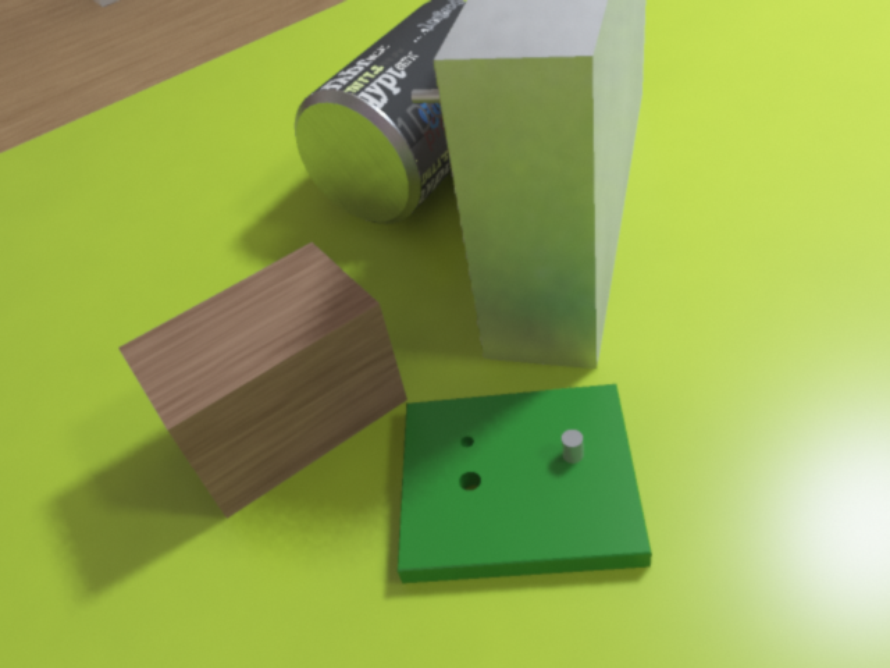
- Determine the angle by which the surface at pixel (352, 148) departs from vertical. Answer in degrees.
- 0 degrees
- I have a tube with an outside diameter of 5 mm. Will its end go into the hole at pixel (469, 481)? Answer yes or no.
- Yes
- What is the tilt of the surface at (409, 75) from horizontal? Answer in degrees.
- 31 degrees
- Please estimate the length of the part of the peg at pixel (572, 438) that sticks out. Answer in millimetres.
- 10 mm
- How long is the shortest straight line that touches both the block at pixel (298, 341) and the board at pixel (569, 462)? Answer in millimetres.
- 8 mm
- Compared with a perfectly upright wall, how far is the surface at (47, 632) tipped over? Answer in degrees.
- 90 degrees
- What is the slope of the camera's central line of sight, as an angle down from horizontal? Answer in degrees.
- 44 degrees
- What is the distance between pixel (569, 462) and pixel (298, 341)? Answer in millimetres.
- 102 mm
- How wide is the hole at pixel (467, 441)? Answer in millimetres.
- 5 mm
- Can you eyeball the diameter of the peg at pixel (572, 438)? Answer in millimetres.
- 7 mm
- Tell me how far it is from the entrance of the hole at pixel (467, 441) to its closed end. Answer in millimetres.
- 3 mm
